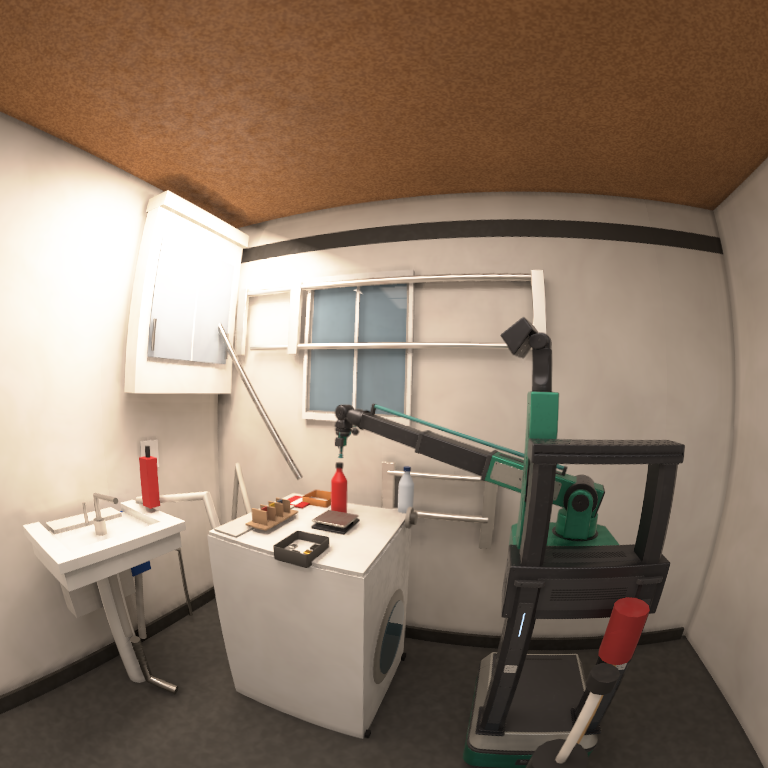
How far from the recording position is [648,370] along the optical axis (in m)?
1.400

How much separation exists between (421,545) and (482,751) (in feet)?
3.537

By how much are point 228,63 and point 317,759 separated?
2.474m

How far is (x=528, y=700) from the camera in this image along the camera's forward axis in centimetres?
90.1

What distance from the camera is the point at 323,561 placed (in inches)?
39.94

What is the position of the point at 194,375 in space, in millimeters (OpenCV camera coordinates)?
(-1004, -45, 1728)

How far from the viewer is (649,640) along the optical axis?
1.260 meters

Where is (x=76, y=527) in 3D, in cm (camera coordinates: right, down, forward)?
(-123.8, 57.8, 99.3)

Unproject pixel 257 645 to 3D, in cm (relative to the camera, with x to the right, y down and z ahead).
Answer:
(-48.7, 100.7, 107.1)

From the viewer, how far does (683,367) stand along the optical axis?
4.388ft

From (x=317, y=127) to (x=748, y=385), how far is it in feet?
7.539

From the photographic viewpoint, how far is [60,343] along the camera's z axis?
1083 millimetres

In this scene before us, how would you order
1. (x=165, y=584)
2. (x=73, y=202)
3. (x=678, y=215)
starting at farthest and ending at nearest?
(x=165, y=584)
(x=678, y=215)
(x=73, y=202)

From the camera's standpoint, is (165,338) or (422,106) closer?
(422,106)

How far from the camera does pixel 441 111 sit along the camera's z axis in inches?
42.12

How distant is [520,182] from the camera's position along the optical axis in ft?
4.950

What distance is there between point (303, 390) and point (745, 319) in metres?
2.378

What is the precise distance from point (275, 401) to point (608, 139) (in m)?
2.115

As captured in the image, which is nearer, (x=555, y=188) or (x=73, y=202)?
(x=73, y=202)

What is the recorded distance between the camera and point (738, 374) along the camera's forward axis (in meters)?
1.200

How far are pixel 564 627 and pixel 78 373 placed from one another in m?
2.698

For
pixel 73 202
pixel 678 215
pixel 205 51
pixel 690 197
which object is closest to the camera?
pixel 205 51

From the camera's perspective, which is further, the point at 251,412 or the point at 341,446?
the point at 251,412
